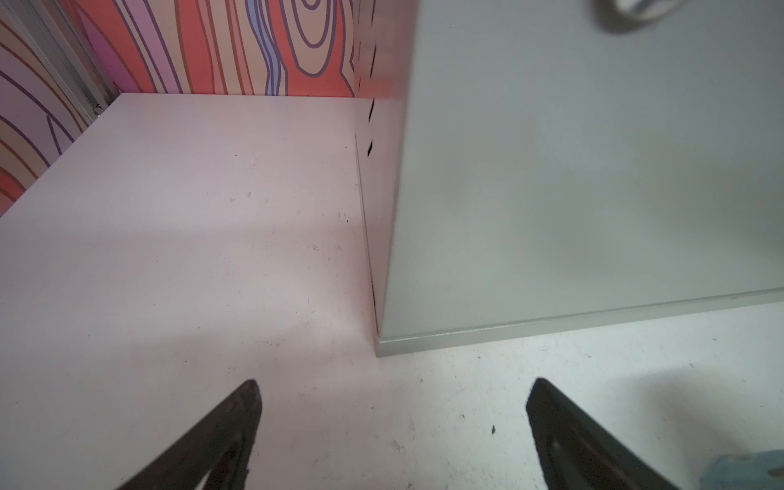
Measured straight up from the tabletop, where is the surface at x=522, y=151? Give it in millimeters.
Its height is 133 millimetres.
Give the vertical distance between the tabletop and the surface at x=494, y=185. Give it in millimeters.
It's 122 millimetres up.
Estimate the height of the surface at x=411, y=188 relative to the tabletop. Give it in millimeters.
Its height is 122 millimetres.
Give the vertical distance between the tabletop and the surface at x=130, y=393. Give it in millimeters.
It's 0 millimetres up.
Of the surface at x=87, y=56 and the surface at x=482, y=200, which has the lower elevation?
It's the surface at x=87, y=56.
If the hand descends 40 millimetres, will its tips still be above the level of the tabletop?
Yes.
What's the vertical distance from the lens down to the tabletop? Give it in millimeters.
It's 171 millimetres up.
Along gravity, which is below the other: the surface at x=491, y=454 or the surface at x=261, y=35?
It's the surface at x=491, y=454.
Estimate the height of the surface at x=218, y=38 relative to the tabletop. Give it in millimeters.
Its height is 45 millimetres.
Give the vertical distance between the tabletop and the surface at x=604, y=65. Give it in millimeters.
Its height is 153 millimetres.
